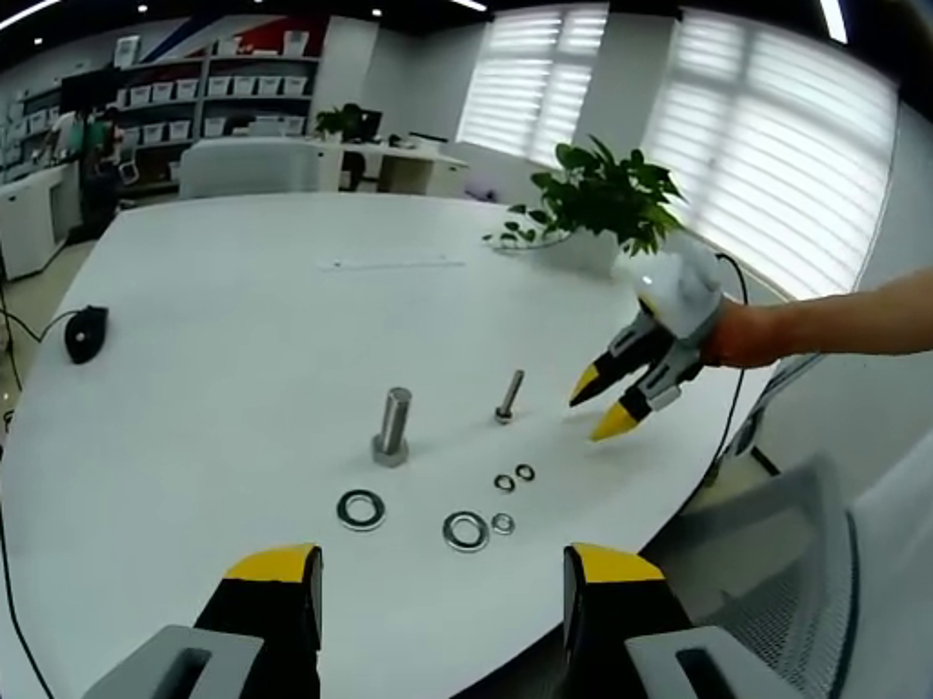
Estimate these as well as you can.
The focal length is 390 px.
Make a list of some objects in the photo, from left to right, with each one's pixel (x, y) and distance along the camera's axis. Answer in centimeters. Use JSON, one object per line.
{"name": "white storage box", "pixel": [179, 130], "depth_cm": 277.2}
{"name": "large metal bolt", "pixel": [390, 445], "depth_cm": 31.1}
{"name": "green potted plant", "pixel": [599, 204], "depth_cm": 82.9}

